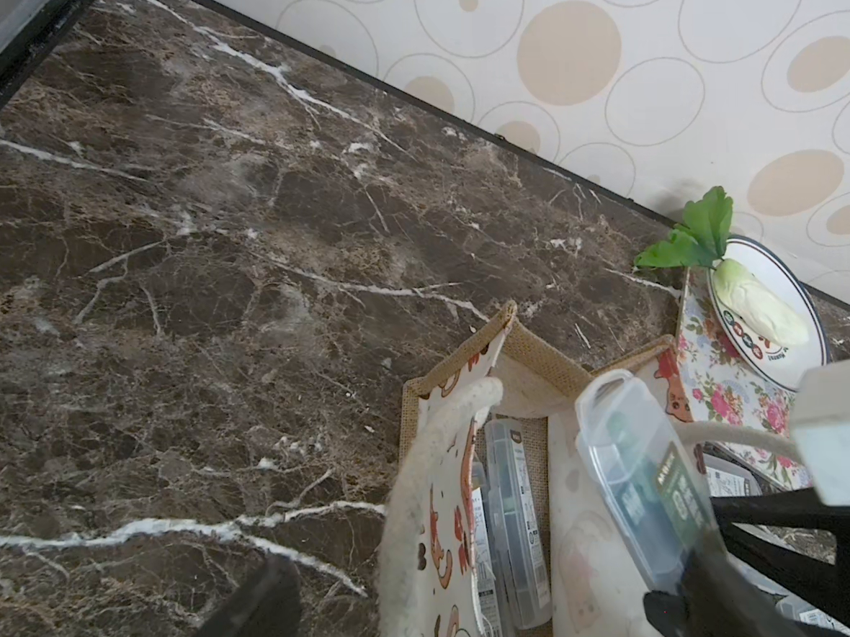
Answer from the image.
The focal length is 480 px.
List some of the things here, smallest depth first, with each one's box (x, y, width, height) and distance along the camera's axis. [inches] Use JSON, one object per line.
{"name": "floral cloth", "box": [658, 268, 154, 221], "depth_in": 20.7}
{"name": "white oval plate", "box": [712, 236, 116, 156], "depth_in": 22.7}

